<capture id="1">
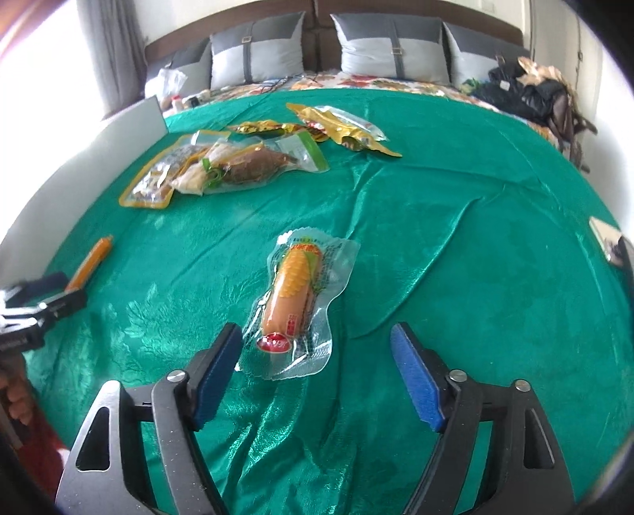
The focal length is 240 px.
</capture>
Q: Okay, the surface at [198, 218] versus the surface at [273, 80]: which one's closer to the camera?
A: surface at [198, 218]
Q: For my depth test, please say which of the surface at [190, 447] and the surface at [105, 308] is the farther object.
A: surface at [105, 308]
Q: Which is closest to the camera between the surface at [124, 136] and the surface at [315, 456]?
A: surface at [315, 456]
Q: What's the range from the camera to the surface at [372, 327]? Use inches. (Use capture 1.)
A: 5
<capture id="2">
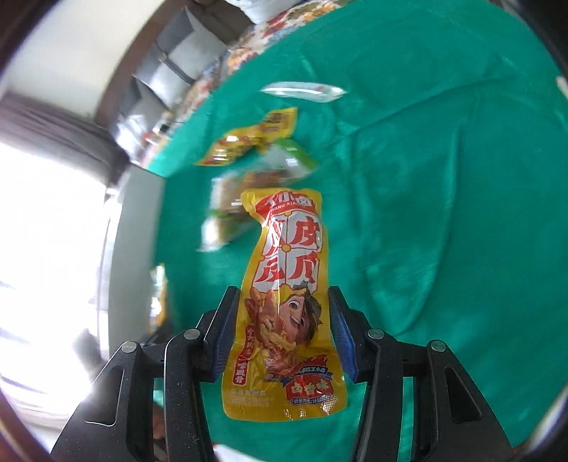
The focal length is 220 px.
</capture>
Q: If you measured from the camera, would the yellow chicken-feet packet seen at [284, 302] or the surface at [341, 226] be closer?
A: yellow chicken-feet packet seen at [284, 302]
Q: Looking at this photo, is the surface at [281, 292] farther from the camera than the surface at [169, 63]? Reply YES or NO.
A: NO
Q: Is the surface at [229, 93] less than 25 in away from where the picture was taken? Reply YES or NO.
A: YES
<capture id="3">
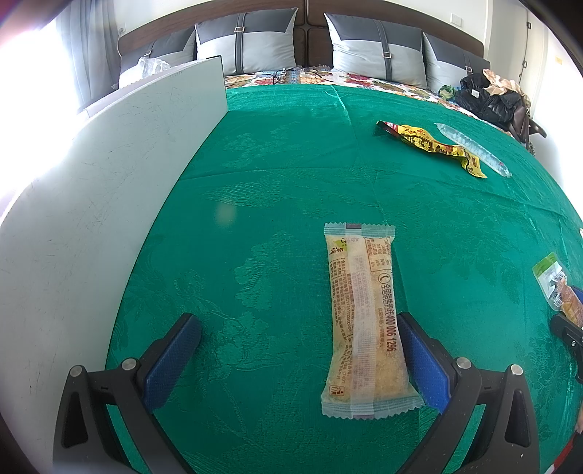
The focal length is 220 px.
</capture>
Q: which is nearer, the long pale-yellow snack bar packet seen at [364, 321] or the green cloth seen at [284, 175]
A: long pale-yellow snack bar packet
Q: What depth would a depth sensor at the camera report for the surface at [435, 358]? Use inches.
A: 3
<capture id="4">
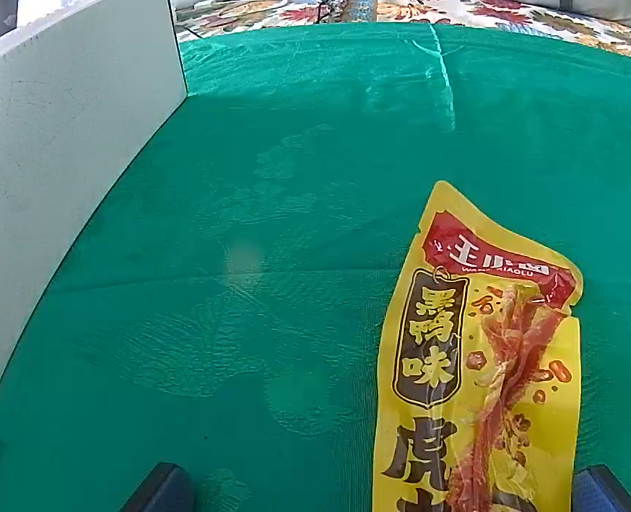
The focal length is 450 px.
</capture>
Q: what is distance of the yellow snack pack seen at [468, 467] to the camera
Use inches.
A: 4
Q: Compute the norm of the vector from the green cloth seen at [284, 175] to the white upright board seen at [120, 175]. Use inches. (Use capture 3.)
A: 5
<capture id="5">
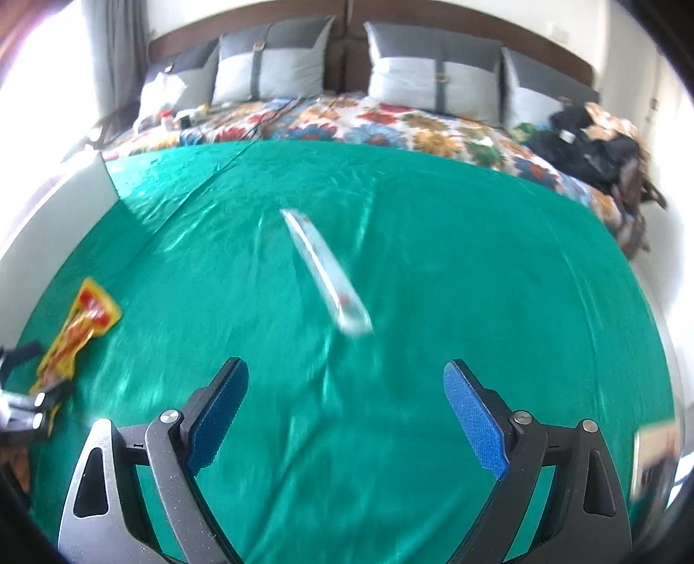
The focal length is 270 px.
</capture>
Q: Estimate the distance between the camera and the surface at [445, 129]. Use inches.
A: 28
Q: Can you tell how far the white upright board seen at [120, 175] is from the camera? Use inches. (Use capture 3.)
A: 4
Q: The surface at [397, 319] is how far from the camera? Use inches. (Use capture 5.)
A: 7
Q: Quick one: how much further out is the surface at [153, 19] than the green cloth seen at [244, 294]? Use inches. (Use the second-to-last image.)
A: 4
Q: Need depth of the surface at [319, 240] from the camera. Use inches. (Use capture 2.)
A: 5
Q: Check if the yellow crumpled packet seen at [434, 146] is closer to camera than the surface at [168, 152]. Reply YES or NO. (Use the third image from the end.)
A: NO
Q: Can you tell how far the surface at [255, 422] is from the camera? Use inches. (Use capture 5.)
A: 6
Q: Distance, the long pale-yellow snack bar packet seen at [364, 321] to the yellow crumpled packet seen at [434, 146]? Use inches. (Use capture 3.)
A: 10
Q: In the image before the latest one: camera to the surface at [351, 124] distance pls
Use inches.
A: 10
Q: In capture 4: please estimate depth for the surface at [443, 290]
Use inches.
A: 5
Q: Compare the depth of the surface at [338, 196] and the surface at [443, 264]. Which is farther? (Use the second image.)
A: surface at [338, 196]
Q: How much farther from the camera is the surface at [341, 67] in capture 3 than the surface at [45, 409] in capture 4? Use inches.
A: 29
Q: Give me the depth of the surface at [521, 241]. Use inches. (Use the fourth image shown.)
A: 6
